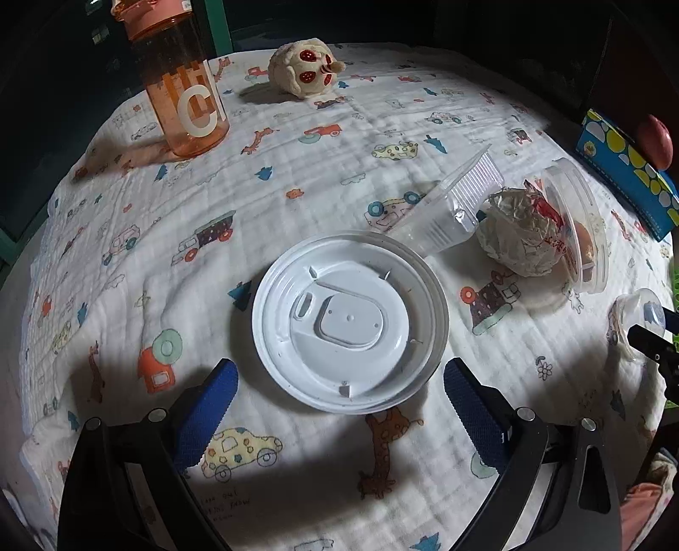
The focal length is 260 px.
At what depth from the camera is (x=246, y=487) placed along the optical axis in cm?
9.9

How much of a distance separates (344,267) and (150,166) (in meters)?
0.281

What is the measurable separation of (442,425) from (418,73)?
0.512 meters

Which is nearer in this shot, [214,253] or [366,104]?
[214,253]

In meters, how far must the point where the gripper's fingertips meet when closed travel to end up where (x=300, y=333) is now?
0.023

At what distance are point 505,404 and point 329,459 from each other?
83 mm

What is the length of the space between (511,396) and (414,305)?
7.9cm

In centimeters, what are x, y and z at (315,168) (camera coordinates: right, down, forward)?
(-2.0, -9.9, 19.9)

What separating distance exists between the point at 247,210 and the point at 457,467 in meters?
0.213

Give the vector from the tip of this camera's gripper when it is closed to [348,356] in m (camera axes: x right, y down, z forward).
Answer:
(0.005, -0.001, -0.002)

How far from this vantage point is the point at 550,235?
107mm

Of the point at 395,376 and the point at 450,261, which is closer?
the point at 395,376

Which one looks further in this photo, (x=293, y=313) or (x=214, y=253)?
(x=214, y=253)

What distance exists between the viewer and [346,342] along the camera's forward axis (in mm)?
131

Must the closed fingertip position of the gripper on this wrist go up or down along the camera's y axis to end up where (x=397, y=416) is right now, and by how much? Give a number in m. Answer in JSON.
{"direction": "down", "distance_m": 0.028}

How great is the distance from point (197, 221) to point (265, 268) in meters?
0.081

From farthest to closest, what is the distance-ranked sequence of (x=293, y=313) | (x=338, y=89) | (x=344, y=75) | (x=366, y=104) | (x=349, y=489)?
(x=344, y=75), (x=338, y=89), (x=366, y=104), (x=293, y=313), (x=349, y=489)

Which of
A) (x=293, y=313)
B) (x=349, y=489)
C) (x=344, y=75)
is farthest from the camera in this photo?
(x=344, y=75)

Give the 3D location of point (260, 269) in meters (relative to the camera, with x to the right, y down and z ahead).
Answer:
(-0.048, -0.012, 0.156)

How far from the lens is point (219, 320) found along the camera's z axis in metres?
0.142

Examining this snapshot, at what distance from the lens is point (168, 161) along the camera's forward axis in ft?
0.754

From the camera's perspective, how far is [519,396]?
11.3 cm

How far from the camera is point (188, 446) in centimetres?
6.2

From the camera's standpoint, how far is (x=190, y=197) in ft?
0.636

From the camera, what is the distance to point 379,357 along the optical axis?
12.9 centimetres

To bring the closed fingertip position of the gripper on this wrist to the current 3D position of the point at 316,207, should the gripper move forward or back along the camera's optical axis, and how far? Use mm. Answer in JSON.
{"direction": "forward", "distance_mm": 47}

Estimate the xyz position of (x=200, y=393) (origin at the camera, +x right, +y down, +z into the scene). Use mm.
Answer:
(-51, 39, 82)
